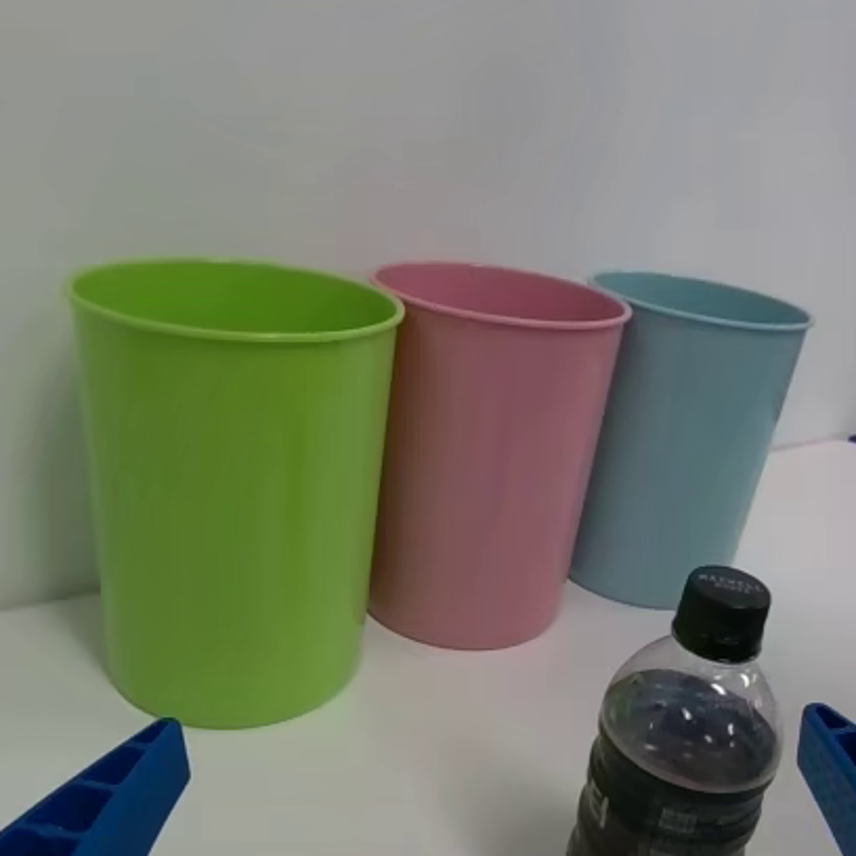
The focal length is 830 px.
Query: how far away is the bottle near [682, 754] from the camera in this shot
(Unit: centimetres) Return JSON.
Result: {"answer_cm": 28.9}
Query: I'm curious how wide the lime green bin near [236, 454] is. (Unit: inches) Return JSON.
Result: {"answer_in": 5.5}
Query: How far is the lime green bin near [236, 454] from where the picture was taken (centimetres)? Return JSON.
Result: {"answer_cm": 37.5}
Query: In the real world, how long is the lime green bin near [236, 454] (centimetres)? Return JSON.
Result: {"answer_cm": 26.4}
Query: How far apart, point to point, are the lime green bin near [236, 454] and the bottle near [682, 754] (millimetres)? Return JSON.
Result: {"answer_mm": 231}
